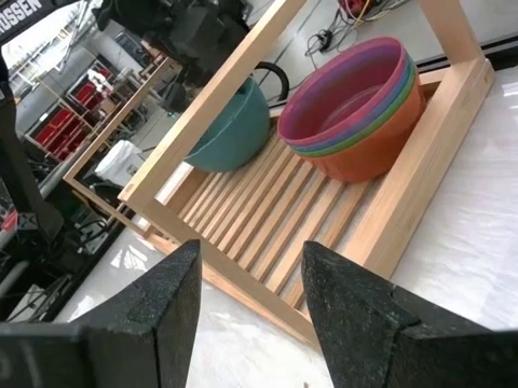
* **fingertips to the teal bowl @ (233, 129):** 35 cm
